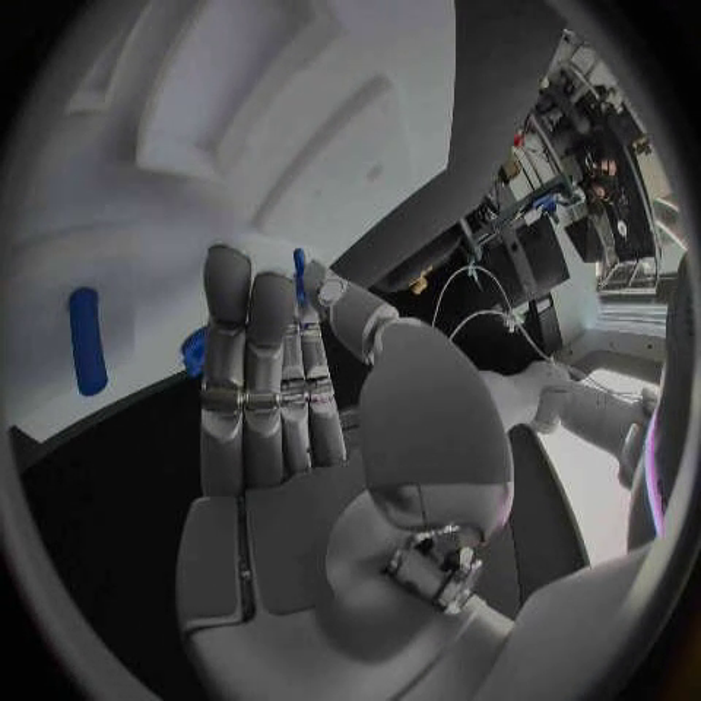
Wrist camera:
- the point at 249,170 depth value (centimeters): 7.9
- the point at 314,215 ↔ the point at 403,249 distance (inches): 14.2
